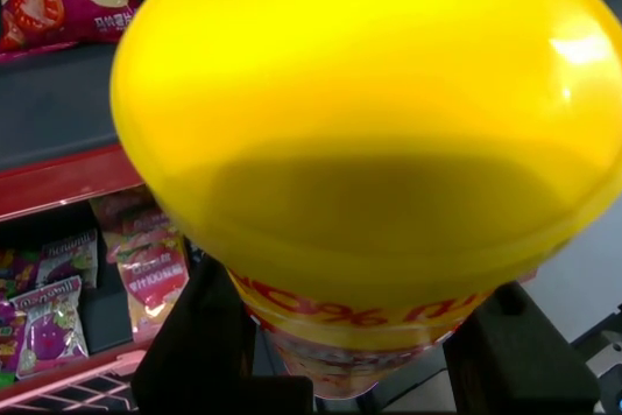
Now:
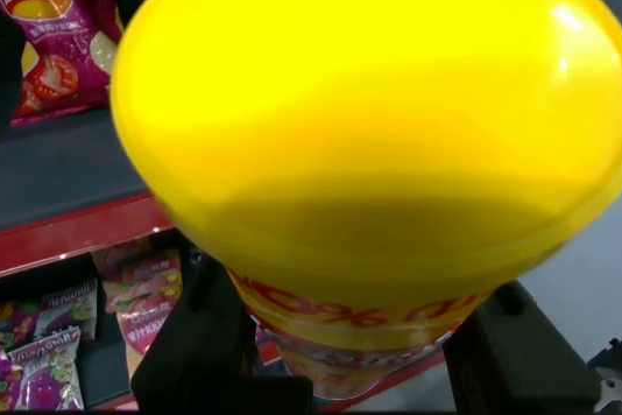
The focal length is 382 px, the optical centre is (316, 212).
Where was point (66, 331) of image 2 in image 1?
[68, 280]
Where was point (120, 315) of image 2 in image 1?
[121, 265]
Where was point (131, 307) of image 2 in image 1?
[131, 257]
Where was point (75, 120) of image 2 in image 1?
[63, 57]
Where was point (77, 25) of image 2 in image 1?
out of view
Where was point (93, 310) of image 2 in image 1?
[94, 260]
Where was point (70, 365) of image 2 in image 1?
[72, 313]
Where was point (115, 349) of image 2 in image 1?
[117, 298]
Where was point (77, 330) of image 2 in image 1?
[78, 279]
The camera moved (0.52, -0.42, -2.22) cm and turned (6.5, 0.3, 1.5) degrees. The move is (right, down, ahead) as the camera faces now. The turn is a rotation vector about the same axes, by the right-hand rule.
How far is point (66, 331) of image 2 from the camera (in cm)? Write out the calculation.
Match in image 1: (68, 280)
Lens distortion: small
Corrected for the turn = (68, 280) rotated by (-6.5, -0.3, -1.5) degrees = (61, 333)
Parallax in x = 61 − 66 = -5 px, too small to triangulate
Depth ≈ 65.5 cm
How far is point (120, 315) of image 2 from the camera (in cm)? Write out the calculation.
Match in image 1: (121, 265)
Lens distortion: small
Corrected for the turn = (121, 265) rotated by (-6.5, -0.3, -1.5) degrees = (116, 316)
Parallax in x = 116 − 120 = -4 px, too small to triangulate
Depth ≈ 66.7 cm
